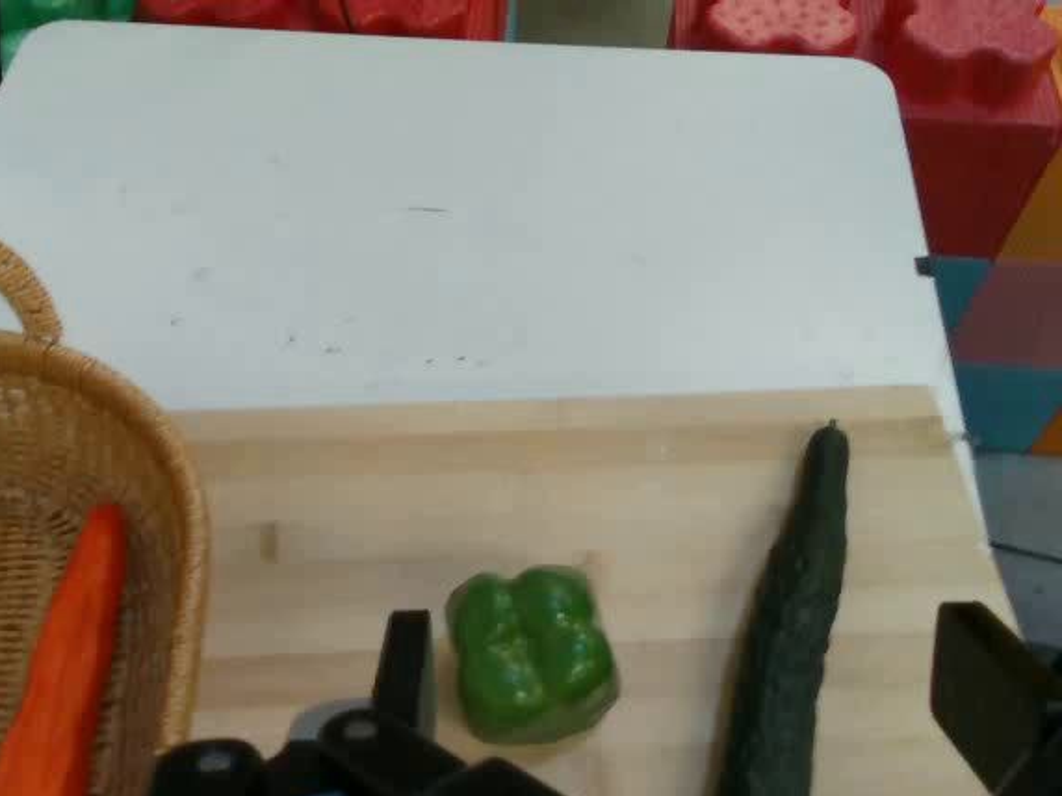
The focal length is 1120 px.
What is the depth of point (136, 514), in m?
0.506
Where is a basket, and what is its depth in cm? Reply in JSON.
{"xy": [155, 485], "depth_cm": 48.9}
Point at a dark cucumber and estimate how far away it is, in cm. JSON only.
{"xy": [788, 639], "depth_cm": 47.6}
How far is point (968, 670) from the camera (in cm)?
15.9
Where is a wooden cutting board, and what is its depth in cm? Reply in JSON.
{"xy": [429, 500], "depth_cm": 53.4}
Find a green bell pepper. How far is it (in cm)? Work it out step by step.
Pixel: (528, 654)
Edges: (457, 666), (609, 645)
Size in the image = sqrt((609 - 457)**2 + (666 - 645)**2) = 153 px
Actual size ~ 5.7 cm
Distance = focal length * actual size / size in the image = 1120 * 5.7 / 153 = 41.7 cm
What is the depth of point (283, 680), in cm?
48.3
